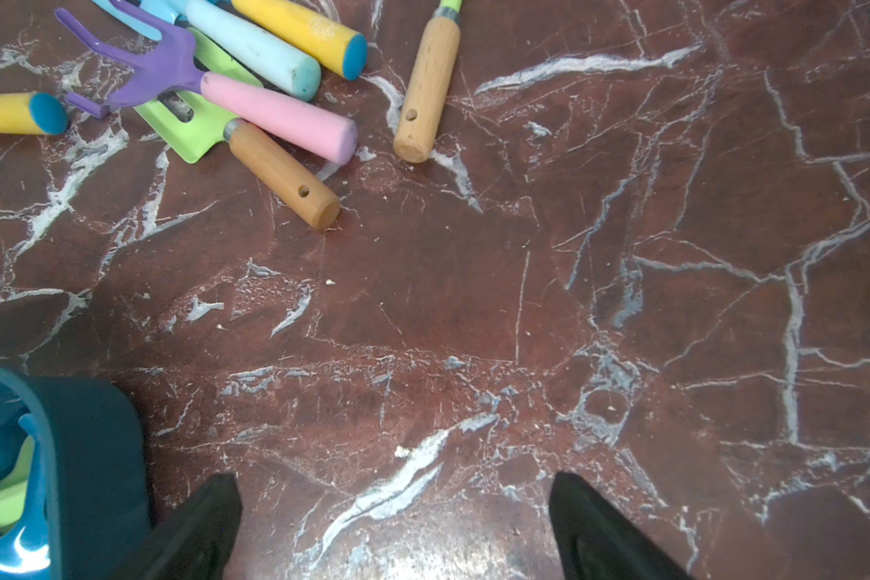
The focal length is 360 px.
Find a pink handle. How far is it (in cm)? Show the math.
Pixel: (306, 125)
Edges: (201, 87), (356, 146)
Apparent span = sqrt((356 - 201)^2 + (146 - 87)^2) = 166 px
True span: about 10.7 cm
Distance = focal length * true span / apparent span = 360 * 10.7 / 166 = 23.2 cm
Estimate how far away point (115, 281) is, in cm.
24.3
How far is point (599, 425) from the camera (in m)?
0.192
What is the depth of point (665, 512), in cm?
18.2
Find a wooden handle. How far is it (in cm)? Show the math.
Pixel: (257, 150)
Edges: (228, 124), (334, 220)
Apparent span = sqrt((334 - 228)^2 + (220 - 124)^2) = 143 px
True span: about 9.0 cm
Distance = focal length * true span / apparent span = 360 * 9.0 / 143 = 22.7 cm
